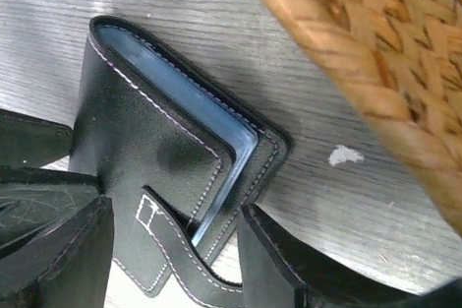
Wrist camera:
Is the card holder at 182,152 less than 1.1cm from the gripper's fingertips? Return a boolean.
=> False
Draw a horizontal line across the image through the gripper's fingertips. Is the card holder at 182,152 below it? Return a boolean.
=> False
